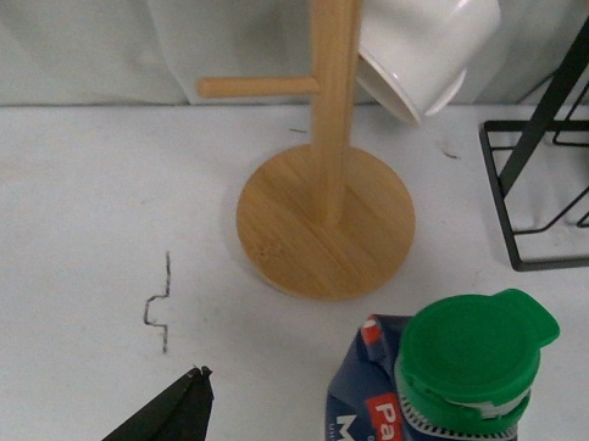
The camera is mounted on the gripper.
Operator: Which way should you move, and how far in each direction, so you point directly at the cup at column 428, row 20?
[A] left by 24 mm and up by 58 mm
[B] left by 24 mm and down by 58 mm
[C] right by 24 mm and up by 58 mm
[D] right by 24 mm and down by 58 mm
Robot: C
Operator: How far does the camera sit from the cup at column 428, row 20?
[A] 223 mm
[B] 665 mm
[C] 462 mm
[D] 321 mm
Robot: A
